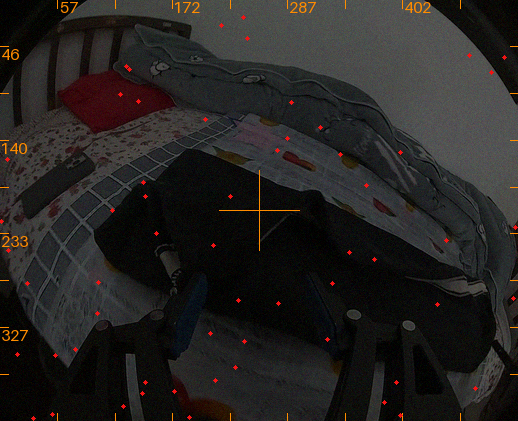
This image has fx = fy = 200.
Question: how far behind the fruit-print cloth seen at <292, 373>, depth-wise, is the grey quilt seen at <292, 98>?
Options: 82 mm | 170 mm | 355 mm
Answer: 355 mm

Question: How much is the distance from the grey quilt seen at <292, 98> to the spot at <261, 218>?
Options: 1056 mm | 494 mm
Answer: 494 mm

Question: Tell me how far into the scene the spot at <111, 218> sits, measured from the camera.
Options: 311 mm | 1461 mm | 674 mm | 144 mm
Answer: 144 mm

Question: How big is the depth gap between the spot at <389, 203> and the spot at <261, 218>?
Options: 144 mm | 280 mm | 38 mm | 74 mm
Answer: 280 mm

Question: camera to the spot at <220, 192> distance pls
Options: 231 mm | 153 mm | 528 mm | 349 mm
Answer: 231 mm

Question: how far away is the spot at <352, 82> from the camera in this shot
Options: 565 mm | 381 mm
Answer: 565 mm

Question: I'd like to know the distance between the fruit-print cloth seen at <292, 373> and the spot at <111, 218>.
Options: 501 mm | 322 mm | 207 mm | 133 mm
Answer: 207 mm

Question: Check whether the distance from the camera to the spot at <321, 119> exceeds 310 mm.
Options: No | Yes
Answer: Yes

